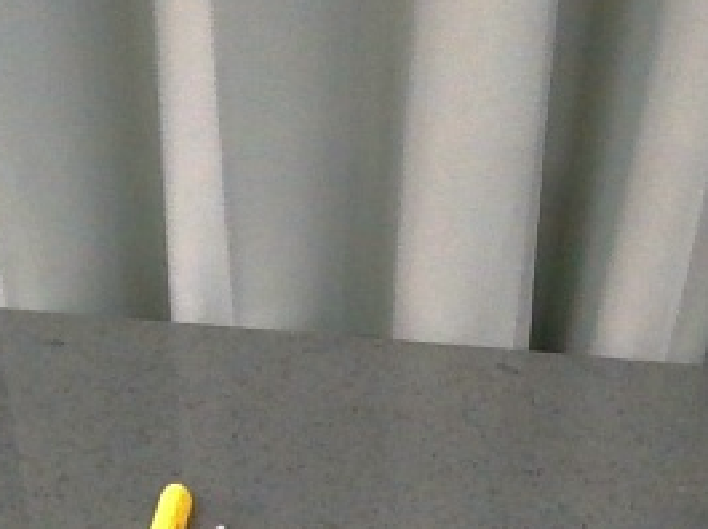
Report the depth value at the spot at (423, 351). 680 mm
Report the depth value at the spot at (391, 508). 521 mm
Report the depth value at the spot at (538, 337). 711 mm
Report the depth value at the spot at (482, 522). 513 mm
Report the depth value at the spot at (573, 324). 696 mm
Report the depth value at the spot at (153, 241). 716 mm
